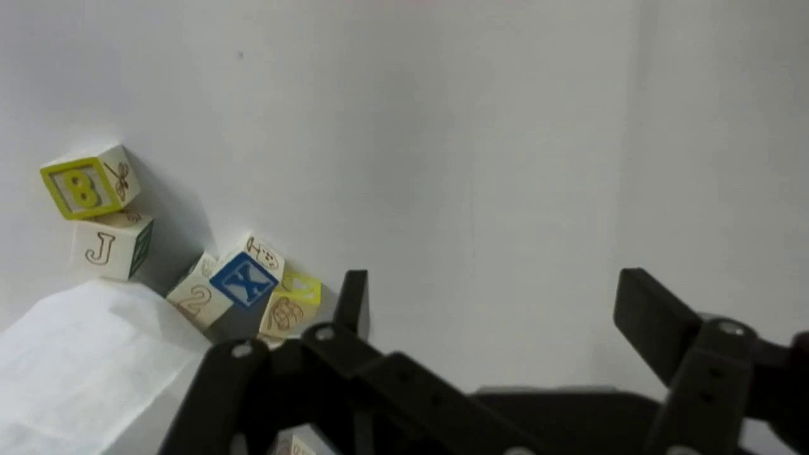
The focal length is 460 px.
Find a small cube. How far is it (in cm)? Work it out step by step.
Location: (91, 181)
Edge pixels: (84, 153), (98, 214)
Size in pixels = sqrt((98 - 84)^2 + (214 - 153)^2) = 63 px
Real size: about 3.2 cm
Depth = focal length * real size / size in pixels = 460 * 3.2 / 63 = 23.4 cm
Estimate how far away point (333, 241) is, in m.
0.303
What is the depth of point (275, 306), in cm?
28.0
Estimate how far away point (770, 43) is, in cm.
29.0
